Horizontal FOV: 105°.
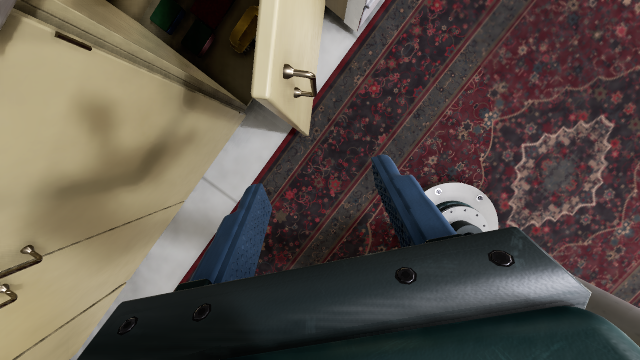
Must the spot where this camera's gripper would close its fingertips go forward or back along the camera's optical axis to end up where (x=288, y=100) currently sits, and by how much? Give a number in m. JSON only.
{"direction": "forward", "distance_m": 0.163}

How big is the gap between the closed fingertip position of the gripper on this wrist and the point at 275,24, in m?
0.144

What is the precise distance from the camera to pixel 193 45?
803 mm

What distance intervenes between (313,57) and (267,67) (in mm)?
470

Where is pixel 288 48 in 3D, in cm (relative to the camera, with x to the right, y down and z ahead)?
(-3.4, -14.3, 26.8)

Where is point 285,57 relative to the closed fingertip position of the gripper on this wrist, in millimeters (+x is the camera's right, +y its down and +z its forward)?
(-35, -131, 105)

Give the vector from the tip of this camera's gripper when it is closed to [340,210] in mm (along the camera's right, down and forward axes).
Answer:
(85, 124, 865)

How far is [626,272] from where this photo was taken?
104.7 cm

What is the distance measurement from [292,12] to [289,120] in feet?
0.471

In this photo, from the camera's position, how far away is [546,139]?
3.204ft

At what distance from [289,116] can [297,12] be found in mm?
123

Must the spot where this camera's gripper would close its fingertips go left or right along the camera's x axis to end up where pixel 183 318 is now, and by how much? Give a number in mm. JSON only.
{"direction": "left", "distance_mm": 33}

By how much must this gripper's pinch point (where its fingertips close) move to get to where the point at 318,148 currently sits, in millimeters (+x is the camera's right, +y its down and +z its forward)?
(-5, -128, 833)

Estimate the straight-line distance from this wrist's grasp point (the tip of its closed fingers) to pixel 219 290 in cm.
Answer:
9.4

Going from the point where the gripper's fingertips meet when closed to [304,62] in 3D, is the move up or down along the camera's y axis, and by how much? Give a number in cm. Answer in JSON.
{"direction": "up", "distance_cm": 21.1}

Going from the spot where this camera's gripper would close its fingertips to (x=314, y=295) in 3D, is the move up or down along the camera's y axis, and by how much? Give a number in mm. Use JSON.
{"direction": "down", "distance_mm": 25}

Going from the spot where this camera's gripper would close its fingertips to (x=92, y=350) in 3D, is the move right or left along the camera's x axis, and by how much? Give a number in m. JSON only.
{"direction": "left", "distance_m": 0.054}

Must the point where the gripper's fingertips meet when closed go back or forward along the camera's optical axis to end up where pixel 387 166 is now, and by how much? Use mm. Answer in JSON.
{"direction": "back", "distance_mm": 24}

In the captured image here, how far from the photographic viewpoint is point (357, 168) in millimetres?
995

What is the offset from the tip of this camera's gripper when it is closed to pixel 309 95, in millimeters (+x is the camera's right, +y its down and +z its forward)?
(-15, -125, 205)
